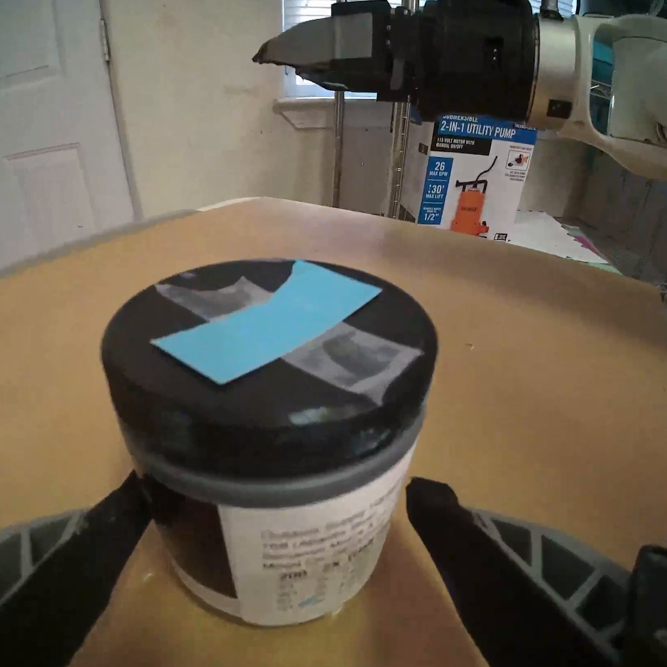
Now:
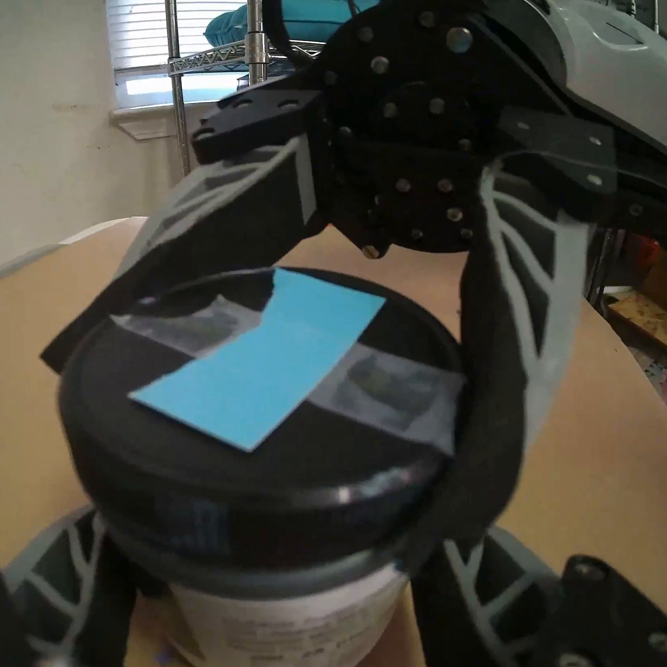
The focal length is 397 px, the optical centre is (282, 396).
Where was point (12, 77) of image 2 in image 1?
[190, 55]
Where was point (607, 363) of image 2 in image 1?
[649, 398]
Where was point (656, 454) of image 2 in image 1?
[650, 490]
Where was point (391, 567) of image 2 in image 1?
moved
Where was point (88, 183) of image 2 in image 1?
[246, 163]
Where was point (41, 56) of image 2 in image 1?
[218, 38]
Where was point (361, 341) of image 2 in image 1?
moved
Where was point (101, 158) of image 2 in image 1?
[262, 141]
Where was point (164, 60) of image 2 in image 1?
hidden
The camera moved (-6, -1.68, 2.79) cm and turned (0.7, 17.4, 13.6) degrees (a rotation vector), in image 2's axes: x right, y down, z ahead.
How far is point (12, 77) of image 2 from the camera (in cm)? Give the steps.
Same point in image 1: (190, 55)
Lens distortion: too large to triangulate
Estimated depth ≈ 67.3 cm
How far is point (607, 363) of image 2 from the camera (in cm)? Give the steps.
Same point in image 1: (649, 398)
Lens distortion: too large to triangulate
Estimated depth ≈ 21.1 cm
